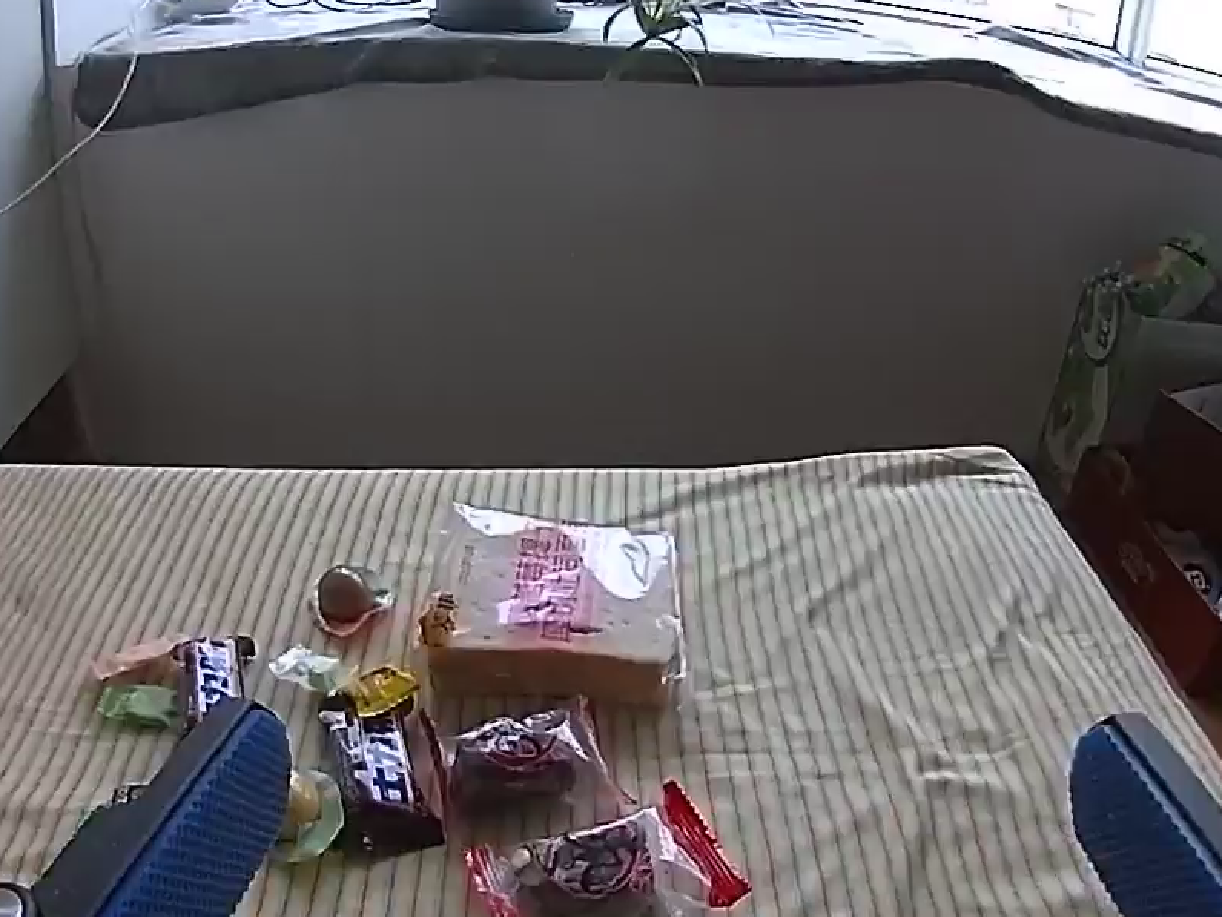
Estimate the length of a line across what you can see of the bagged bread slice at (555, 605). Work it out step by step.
Physical size ≈ 10.4 cm
Edge pixels: (433, 599), (678, 611)
Apparent size = √((678 − 433)² + (611 − 599)²) = 245 px
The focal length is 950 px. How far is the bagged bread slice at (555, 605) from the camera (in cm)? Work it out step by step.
Depth = focal length × physical size ÷ apparent size = 950 × 10.4 ÷ 245 = 40.3 cm
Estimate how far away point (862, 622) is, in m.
0.45
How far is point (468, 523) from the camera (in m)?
0.42
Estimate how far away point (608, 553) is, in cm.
41.9
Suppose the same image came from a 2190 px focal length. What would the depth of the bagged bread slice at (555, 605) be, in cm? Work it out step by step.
Depth = focal length × physical size ÷ apparent size = 2190 × 10.4 ÷ 245 = 93.0 cm
